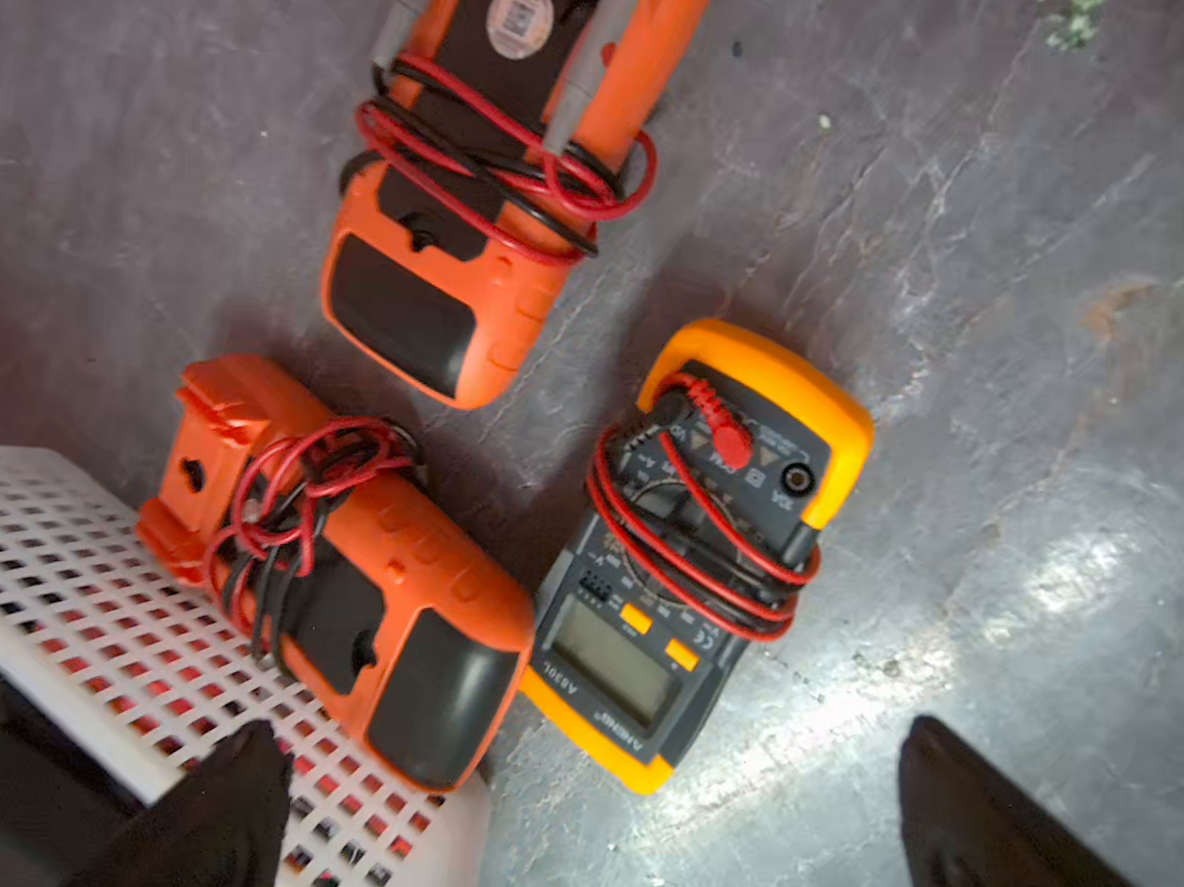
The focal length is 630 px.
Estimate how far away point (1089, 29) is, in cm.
17.8
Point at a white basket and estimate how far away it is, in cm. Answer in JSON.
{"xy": [5, 538], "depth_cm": 22.9}
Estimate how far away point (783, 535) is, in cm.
17.8
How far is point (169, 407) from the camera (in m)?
0.30
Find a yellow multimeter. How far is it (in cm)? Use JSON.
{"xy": [683, 565], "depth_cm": 18.0}
